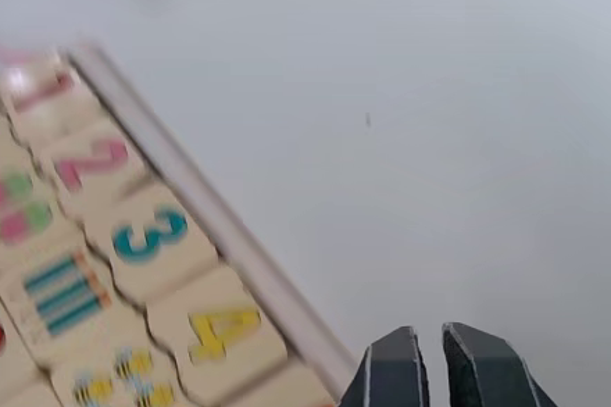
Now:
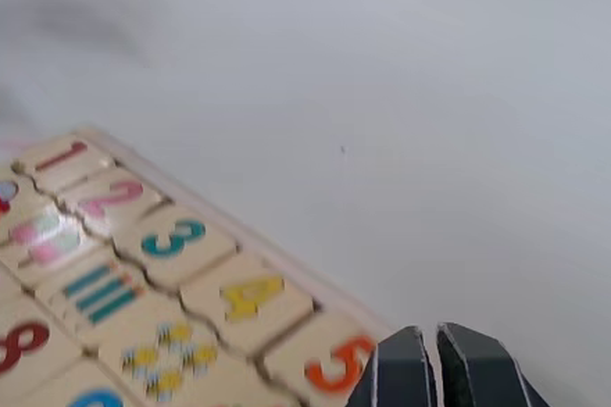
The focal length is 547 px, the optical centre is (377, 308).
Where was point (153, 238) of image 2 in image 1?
[126, 229]
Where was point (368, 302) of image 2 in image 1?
[350, 353]
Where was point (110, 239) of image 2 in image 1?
[81, 222]
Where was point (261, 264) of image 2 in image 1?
[241, 286]
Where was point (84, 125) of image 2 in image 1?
[77, 42]
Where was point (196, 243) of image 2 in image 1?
[173, 245]
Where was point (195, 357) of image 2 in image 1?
[150, 399]
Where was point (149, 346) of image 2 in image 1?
[105, 376]
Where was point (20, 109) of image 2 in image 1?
[9, 4]
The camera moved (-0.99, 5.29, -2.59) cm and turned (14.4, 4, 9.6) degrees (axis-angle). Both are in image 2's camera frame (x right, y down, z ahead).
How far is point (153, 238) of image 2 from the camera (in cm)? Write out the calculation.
Match in image 1: (126, 229)
Lens distortion: small
With the camera's turn undone = (126, 229) rotated by (-14.4, -4, -9.6) degrees = (78, 414)
Parallax in y = 414 - 238 = 176 px
Pixels from centre = 414 - 308 = 106 px
Depth = (focal length * move down - pixels from centre * move ahead) / parallax = (547 * 5.29 - 106 * (-2.59)) / 176 = (2893.63 - (-274.54)) / 176 = 3168.17 / 176 = 18.0 cm
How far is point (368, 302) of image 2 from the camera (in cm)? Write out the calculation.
Match in image 1: (350, 353)
Lens distortion: small
With the camera's turn undone = (350, 353) rotated by (-14.4, -4, -9.6) degrees = (329, 505)
Parallax in y = 505 - 302 = 203 px
Pixels from centre = 505 - 308 = 197 px
Depth = (focal length * move down - pixels from centre * move ahead) / parallax = (547 * 5.29 - 197 * (-2.59)) / 203 = (2893.63 - (-510.23)) / 203 = 3403.86 / 203 = 16.8 cm
